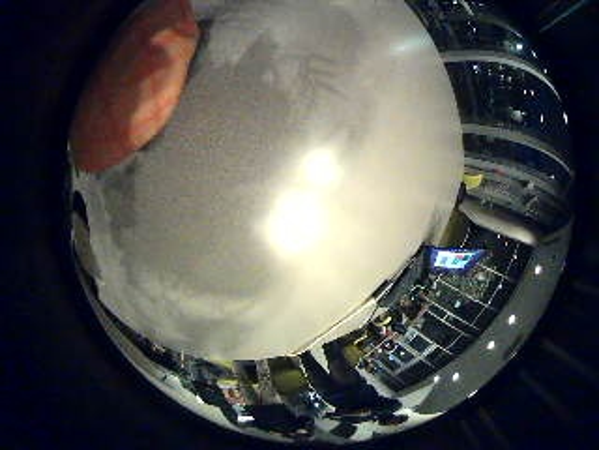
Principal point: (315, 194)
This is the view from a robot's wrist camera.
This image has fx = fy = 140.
please estimate depth for the spot at (266, 278) Answer: 121 mm
please estimate depth for the spot at (302, 154) Answer: 111 mm
please estimate depth for the spot at (319, 195) Answer: 129 mm
please estimate depth for the spot at (362, 201) Answer: 163 mm
please estimate depth for the spot at (336, 107) Answer: 115 mm
